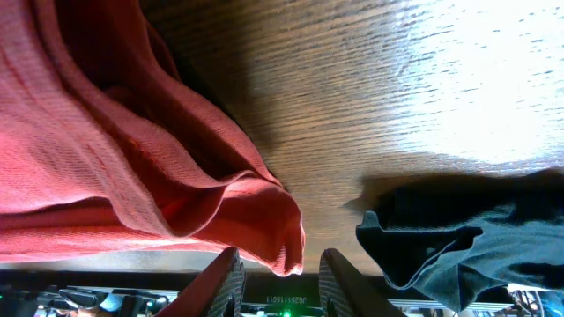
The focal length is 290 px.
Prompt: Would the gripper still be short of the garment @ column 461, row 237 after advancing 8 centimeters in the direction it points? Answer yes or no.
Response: No

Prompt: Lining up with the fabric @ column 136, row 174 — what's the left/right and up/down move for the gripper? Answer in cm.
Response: Roughly 3 centimeters to the left and 4 centimeters up.

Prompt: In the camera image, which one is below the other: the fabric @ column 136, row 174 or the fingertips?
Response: The fingertips appear below the fabric @ column 136, row 174 in the camera image.

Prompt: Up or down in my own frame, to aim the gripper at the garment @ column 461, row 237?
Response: For pointing at the garment @ column 461, row 237, the required vertical shift in the gripper's own frame is down.

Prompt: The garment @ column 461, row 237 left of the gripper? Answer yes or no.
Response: No

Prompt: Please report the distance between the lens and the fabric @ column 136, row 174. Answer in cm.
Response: Roughly 6 centimeters.

